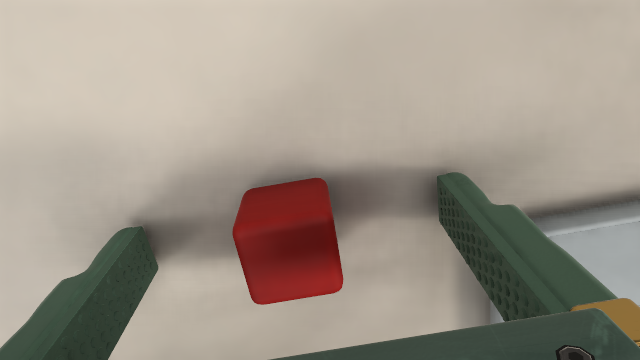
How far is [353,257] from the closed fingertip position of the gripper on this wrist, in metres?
0.031

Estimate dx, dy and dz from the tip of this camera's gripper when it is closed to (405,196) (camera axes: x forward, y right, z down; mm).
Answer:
(2, 44, -10)

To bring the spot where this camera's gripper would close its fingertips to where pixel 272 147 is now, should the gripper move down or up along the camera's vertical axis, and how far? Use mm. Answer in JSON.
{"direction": "up", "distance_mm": 28}

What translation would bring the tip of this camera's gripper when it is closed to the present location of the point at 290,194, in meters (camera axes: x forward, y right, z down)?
(-0.016, 0.000, -0.012)

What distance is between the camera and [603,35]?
13.3 centimetres

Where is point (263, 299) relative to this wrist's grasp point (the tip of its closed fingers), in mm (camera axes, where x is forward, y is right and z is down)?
(-21, -8, 23)

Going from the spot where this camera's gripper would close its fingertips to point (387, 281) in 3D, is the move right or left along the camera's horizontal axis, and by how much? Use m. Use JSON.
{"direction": "right", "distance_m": 0.039}

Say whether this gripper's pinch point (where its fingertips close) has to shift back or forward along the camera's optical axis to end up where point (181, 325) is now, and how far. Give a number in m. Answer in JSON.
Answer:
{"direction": "forward", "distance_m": 0.022}

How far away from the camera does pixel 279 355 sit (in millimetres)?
183

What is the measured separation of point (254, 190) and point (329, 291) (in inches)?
1.75

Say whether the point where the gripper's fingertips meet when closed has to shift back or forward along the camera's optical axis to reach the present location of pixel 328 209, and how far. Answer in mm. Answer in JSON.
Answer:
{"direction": "back", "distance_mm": 27}

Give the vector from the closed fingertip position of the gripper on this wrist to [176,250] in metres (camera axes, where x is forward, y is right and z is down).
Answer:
(0.007, -0.047, 0.012)

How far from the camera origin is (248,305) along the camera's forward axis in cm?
17.1

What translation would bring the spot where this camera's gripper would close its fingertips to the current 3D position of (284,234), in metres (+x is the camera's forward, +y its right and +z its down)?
(-0.031, -0.001, 0.000)

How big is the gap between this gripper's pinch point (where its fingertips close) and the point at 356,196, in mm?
26

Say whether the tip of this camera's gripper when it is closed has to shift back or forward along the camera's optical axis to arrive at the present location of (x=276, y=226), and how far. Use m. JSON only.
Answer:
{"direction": "back", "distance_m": 0.031}

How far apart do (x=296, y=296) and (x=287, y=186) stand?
38 millimetres

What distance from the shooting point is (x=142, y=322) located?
0.564ft

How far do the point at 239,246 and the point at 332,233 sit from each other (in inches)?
1.15

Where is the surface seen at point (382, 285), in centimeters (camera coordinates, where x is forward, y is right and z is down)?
(17.0, 2.7, 4.5)
